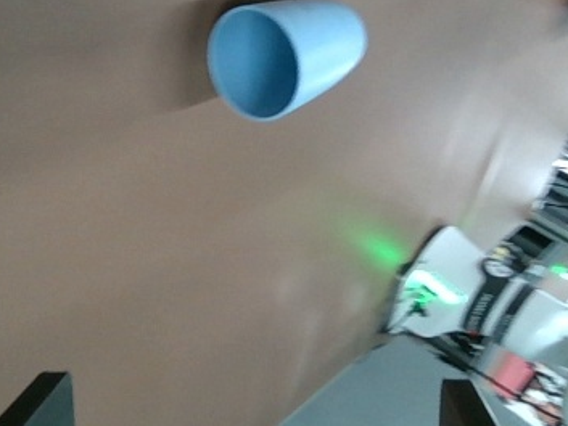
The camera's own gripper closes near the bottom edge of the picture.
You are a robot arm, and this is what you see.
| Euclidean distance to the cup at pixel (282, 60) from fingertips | 32.1 cm |
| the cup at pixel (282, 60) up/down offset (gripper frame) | up: 12.1 cm |
